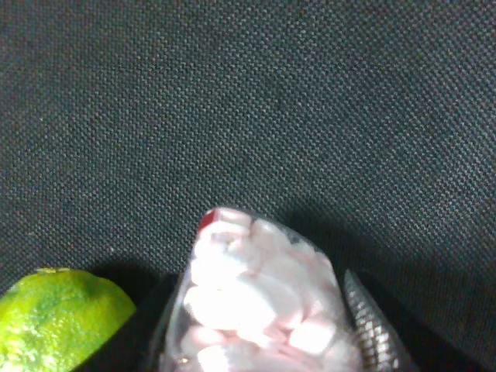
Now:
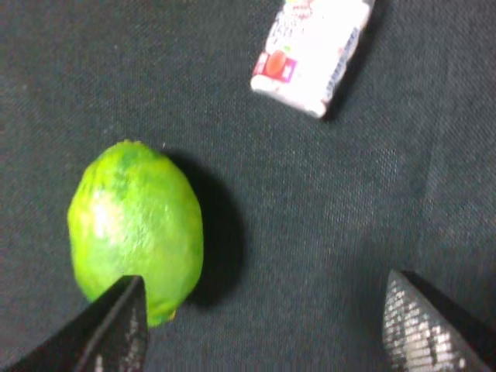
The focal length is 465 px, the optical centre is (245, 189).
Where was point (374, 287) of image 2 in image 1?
out of view
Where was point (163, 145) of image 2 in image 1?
[109, 254]
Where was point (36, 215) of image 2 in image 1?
out of view
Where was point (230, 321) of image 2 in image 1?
out of view
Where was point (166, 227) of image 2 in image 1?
out of view
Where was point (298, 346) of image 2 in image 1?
out of view
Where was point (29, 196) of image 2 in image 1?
out of view
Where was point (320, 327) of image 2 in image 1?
out of view
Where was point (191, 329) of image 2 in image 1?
out of view
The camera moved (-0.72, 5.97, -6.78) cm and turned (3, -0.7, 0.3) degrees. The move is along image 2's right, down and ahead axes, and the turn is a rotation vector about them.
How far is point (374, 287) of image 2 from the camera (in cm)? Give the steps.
In image 1: out of view, so can't triangulate
Depth ≈ 26.4 cm
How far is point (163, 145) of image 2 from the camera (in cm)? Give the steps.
In image 1: (109, 254)
Lens distortion: small
Corrected for the turn = (109, 254) rotated by (-3, 0.7, -0.3) degrees = (114, 279)
Disparity in y = 279 − 145 = 134 px
Pixels from centre = 279 − 189 = 90 px
Depth = (focal length × move down − pixels from centre × move ahead) / disparity = (465 × 5.97 − 90 × (-6.78)) / 134 = (2776.05 − (-610.2)) / 134 = 3386.25 / 134 = 25.3 cm
